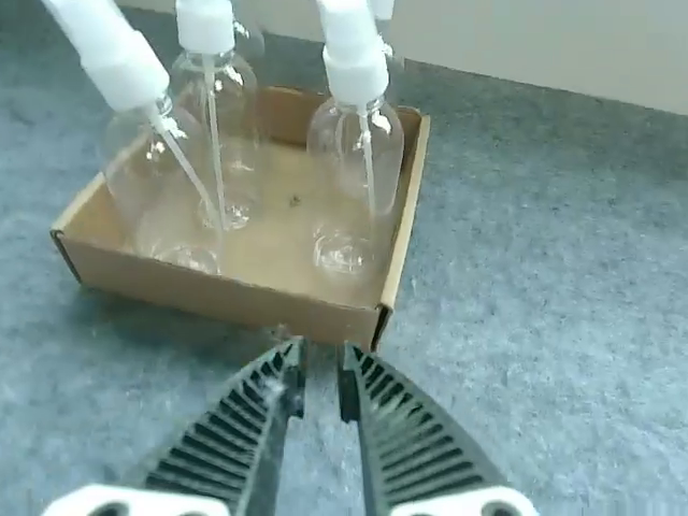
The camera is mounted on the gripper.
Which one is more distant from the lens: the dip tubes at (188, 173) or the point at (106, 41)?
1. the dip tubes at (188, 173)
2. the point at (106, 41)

1

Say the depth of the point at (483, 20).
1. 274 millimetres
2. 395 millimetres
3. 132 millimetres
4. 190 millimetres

2

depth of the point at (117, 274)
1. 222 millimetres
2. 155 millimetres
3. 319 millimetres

1

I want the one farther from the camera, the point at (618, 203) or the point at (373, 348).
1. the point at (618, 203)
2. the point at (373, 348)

1

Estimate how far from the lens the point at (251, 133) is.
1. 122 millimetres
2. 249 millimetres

2

